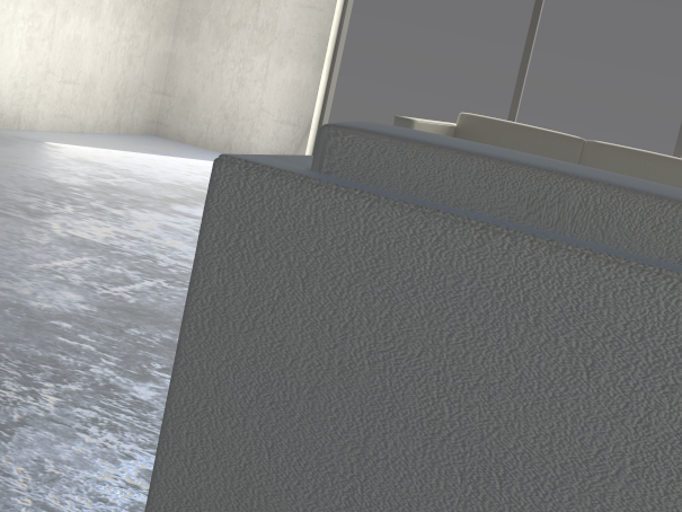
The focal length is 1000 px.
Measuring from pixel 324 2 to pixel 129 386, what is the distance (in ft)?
16.1

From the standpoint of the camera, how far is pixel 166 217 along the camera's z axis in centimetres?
403

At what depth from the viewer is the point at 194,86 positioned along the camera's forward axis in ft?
22.9

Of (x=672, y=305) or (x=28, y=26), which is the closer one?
(x=672, y=305)

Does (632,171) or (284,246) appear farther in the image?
(632,171)

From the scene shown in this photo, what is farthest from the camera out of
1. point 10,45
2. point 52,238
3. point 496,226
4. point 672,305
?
point 10,45

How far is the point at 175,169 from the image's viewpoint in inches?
218

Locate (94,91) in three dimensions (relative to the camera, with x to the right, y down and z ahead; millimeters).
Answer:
(-1589, -1056, 6377)

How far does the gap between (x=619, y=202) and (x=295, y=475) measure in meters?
0.44

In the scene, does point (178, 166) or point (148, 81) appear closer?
point (178, 166)

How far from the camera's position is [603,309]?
0.93 m

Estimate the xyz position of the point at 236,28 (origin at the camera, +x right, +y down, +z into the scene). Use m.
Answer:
(-0.72, -1.56, 6.81)

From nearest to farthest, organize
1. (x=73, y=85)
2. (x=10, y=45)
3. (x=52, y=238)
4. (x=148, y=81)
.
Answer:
1. (x=52, y=238)
2. (x=10, y=45)
3. (x=73, y=85)
4. (x=148, y=81)

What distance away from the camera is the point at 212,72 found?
6.91 meters

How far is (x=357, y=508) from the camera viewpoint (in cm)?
105

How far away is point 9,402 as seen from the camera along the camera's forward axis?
6.01 feet

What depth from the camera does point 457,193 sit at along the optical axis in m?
1.04

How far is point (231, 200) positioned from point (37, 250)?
2091 mm

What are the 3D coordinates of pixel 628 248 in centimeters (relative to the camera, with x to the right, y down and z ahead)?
(28, -1, 98)

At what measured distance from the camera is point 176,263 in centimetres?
324

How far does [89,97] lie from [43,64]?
1.72 ft

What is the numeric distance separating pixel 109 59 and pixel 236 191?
567 cm

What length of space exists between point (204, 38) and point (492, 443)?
20.5ft
